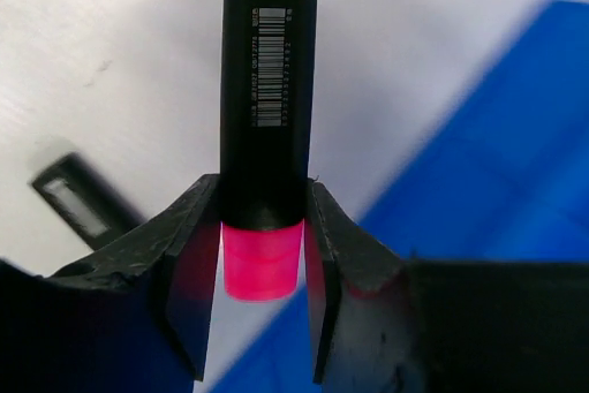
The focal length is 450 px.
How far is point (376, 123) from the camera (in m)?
0.238
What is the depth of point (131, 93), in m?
0.210
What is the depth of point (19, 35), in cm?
19.2
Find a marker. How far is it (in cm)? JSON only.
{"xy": [269, 44], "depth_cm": 12.6}
